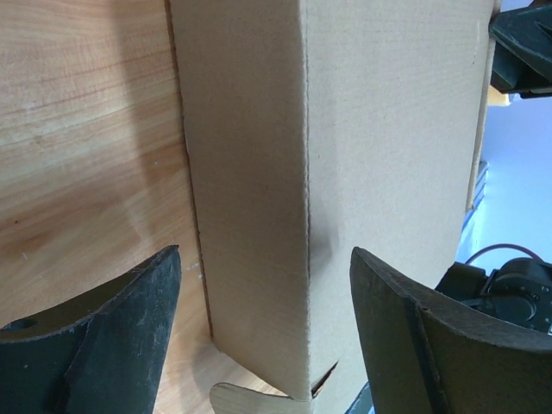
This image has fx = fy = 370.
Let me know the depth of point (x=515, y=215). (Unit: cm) About 71.5 cm.
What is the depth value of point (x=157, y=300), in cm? About 11.6 cm.
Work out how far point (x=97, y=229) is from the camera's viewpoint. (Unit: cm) About 14.0 cm.
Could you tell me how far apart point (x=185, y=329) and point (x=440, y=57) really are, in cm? About 20.5 cm.
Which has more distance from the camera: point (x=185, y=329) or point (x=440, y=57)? Point (x=440, y=57).
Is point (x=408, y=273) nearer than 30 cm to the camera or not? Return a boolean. True
